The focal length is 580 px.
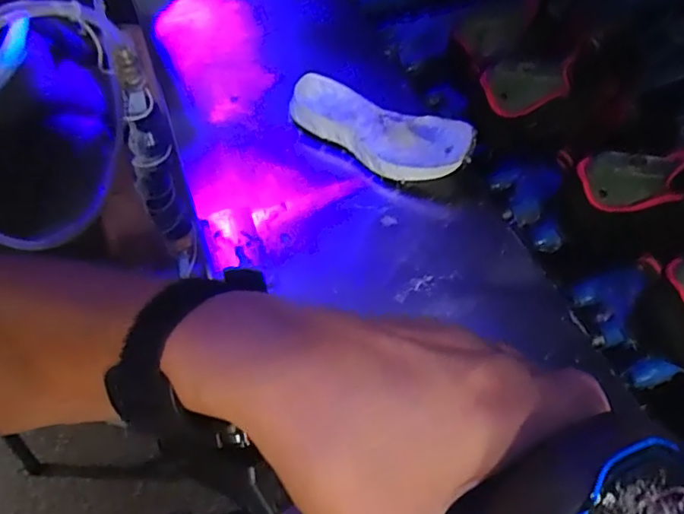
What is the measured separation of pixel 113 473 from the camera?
1.05 m

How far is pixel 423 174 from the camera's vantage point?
48.8 centimetres

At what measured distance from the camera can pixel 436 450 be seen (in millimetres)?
183

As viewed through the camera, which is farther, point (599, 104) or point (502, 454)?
point (599, 104)

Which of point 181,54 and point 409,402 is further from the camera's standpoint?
point 181,54

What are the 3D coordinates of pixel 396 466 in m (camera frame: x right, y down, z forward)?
(0.017, 0.065, 0.181)

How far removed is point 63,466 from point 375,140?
90.4cm

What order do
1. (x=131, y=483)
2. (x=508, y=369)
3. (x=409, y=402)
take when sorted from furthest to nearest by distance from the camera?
1. (x=131, y=483)
2. (x=508, y=369)
3. (x=409, y=402)

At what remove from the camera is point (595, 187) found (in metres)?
0.47

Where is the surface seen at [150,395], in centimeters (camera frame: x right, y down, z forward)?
(-7.1, 5.1, 21.5)

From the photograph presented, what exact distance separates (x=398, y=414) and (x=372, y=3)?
0.71 m

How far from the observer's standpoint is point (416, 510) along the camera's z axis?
18.1cm

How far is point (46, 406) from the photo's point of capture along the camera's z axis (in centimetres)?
25.9

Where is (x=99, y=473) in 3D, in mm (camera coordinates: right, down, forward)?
(-440, 393, 1056)

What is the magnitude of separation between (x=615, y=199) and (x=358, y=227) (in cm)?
20.7

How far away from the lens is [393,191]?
0.51 metres

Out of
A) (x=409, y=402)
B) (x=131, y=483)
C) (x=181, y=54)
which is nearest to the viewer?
(x=409, y=402)

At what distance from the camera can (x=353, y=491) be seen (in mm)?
181

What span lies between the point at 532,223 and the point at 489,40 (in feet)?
0.63

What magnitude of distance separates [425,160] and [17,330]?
350mm

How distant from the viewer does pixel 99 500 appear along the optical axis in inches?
40.64

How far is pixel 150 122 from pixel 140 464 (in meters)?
0.87

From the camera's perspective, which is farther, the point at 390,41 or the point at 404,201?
the point at 390,41
